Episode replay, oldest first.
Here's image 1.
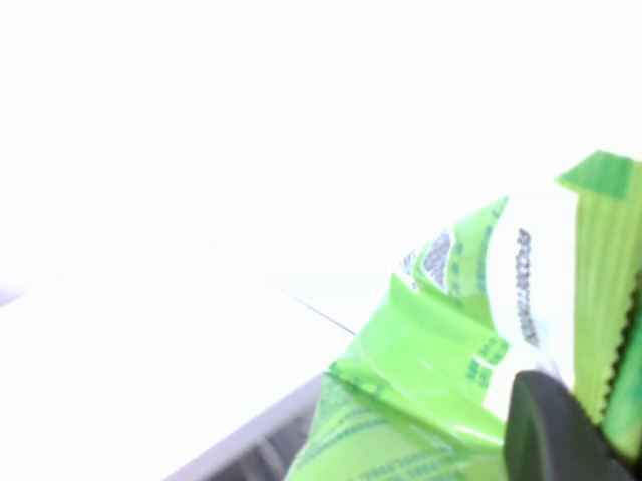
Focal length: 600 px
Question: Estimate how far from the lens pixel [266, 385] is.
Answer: Roughly 25.1 inches

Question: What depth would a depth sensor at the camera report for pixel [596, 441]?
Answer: Roughly 3.4 inches

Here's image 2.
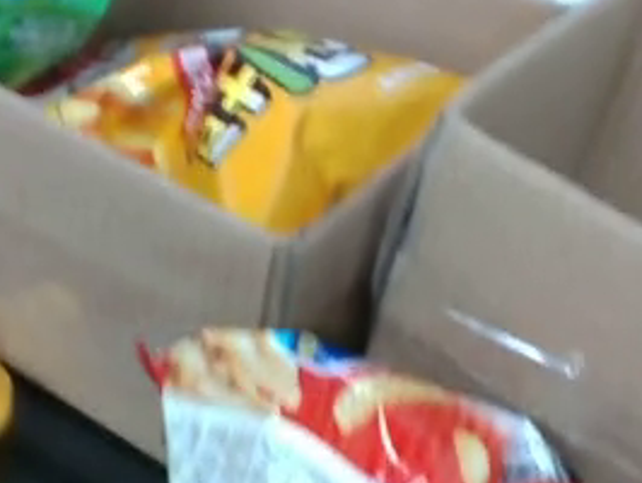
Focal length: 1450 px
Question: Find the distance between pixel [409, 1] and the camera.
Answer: Roughly 25.5 inches

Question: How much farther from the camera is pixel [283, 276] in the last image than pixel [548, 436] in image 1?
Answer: 14.8 inches

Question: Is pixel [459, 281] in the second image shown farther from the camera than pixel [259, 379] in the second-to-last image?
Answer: No

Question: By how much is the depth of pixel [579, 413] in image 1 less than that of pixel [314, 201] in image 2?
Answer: 17.0 inches

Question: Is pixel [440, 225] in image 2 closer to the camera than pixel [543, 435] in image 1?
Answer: No

